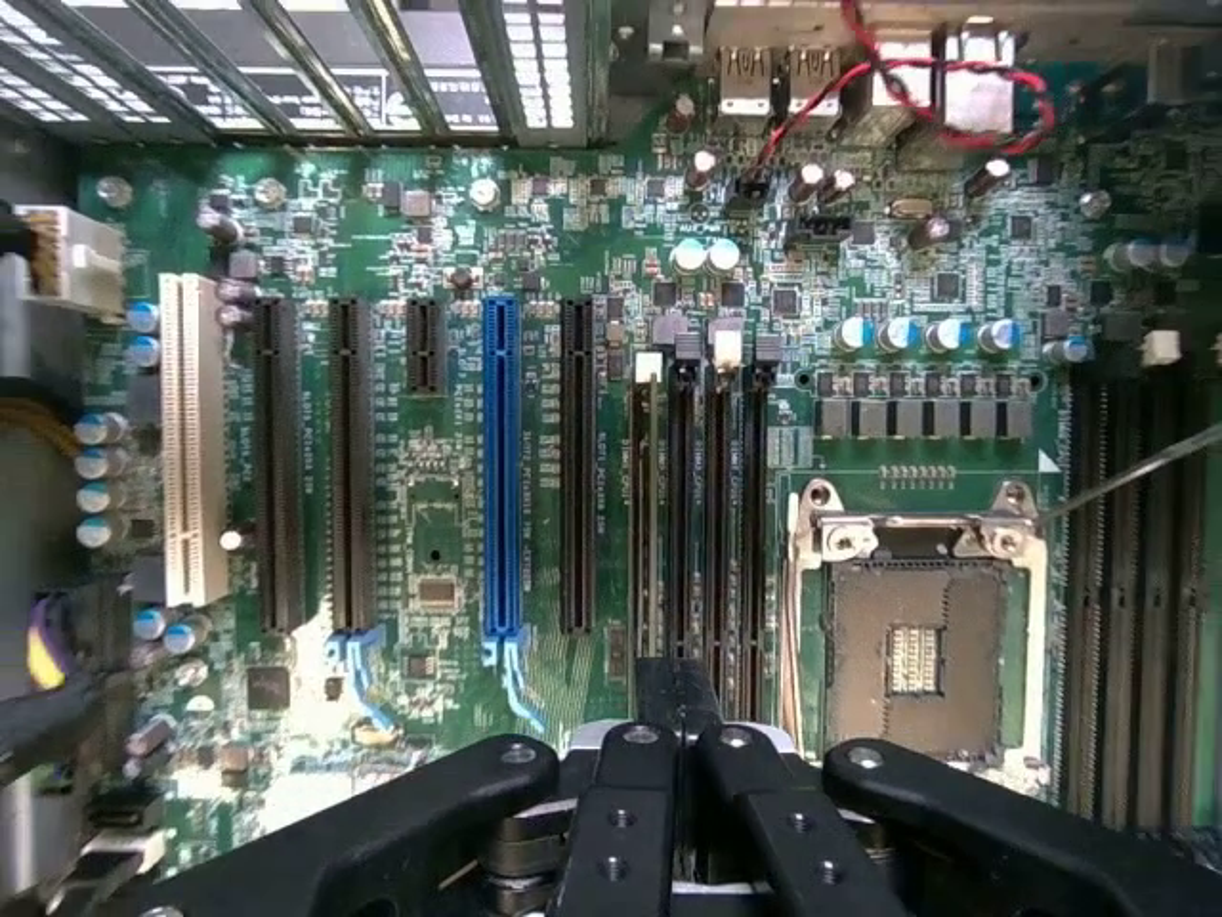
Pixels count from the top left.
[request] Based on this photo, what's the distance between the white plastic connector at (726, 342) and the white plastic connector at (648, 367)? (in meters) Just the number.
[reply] 0.021
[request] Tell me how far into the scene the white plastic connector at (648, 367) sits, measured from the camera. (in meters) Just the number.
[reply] 0.196
